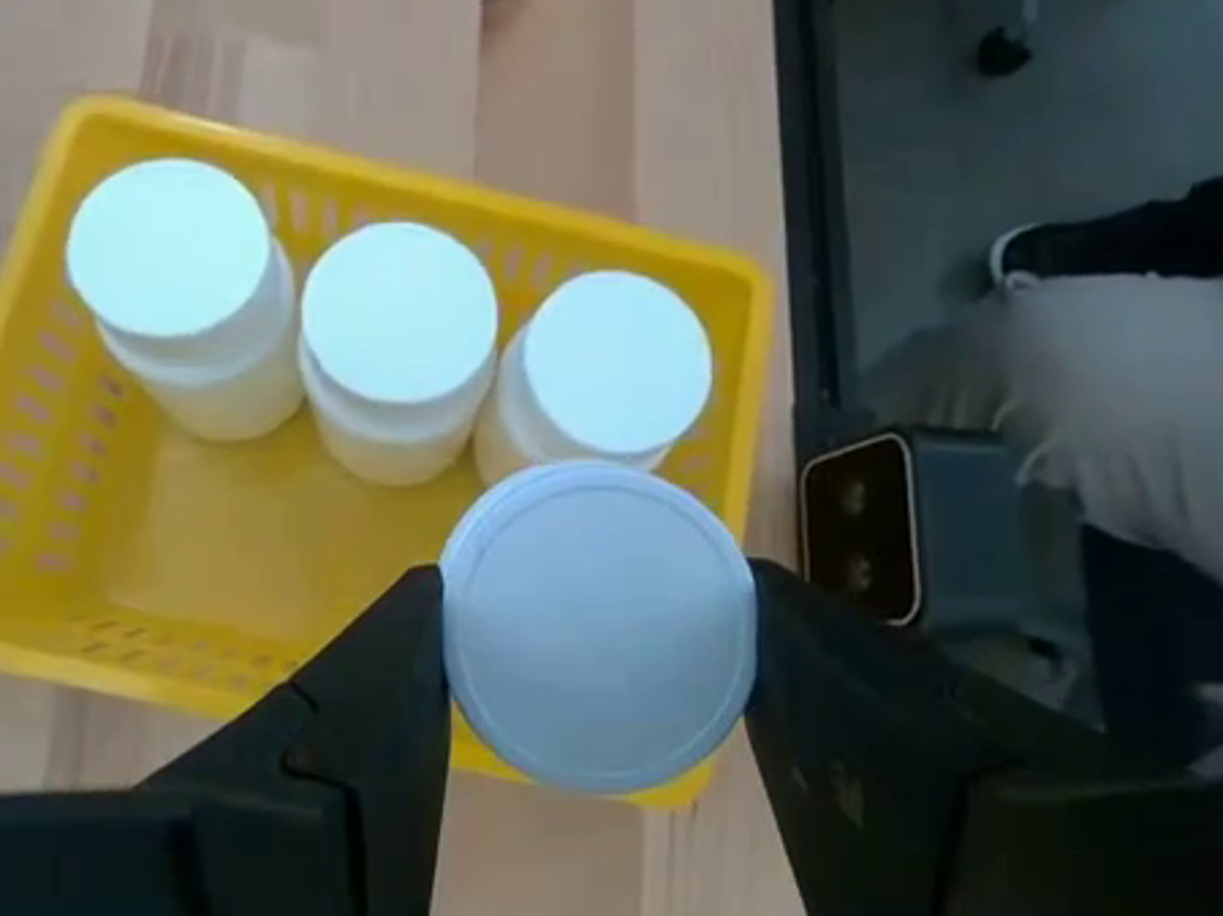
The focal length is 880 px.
(1) Sliding the camera sideways to centre the bottle at (178, 265), which way should it move, right or left?
[a] left
[b] right
Solution: a
(2) If only the right half of the picture were blacked out, would the bottle at (178, 265) be mostly blacked out too?
[a] yes
[b] no
Solution: b
(3) Which vertical line of a 3x3 composition grid lies closer to the basket at (142, 564): right or left?
[a] left
[b] right
Solution: a
